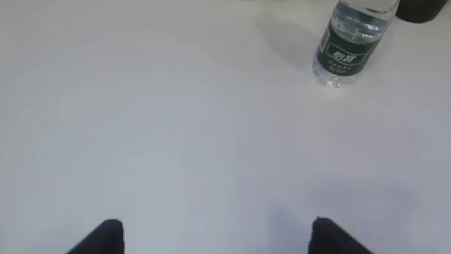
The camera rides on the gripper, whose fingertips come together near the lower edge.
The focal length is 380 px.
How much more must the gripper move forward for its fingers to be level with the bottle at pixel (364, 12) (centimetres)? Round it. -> About 31 cm.
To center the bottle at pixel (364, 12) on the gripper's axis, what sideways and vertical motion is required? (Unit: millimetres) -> Right: 149 mm and up: 59 mm.
